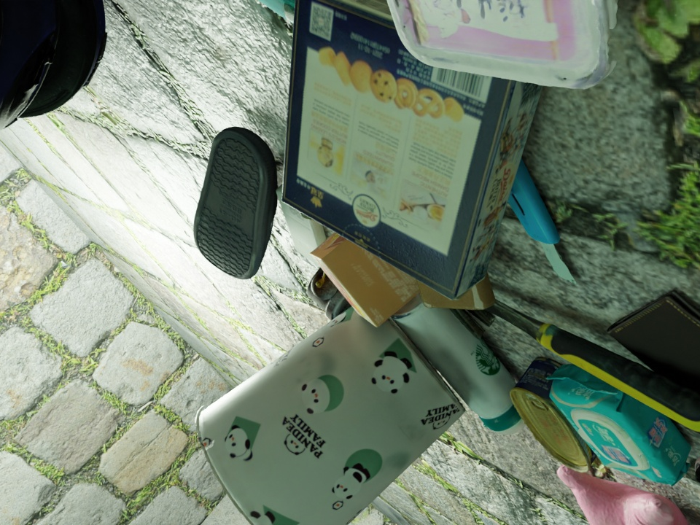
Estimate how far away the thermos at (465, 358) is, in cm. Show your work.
Opposite edges: (415, 300), (520, 423)
Actual size across the line of sight ≈ 19.0 cm
Size in the image = sqrt((520 - 415)^2 + (423 - 300)^2) = 162 px
Focal length ≈ 670 px
Distance = focal length * actual size / size in the image = 670 * 19.0 / 162 = 78.6 cm
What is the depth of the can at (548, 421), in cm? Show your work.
Opposite edges: (537, 357), (582, 472)
Actual size across the line of sight ≈ 13.7 cm
Size in the image = sqrt((582 - 537)^2 + (472 - 357)^2) = 123 px
Distance = focal length * actual size / size in the image = 670 * 13.7 / 123 = 74.6 cm
